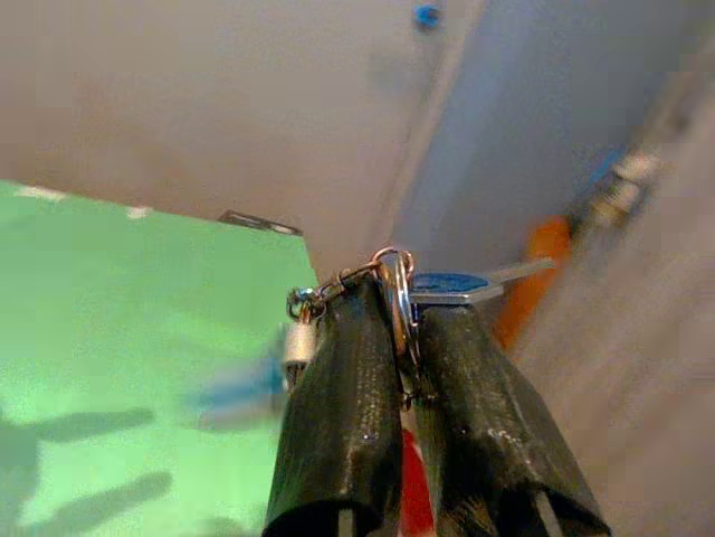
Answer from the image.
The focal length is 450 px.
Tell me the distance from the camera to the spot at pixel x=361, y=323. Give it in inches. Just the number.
3.0

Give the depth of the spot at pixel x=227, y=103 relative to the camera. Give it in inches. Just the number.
36.3

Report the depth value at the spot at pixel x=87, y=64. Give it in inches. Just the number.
34.8

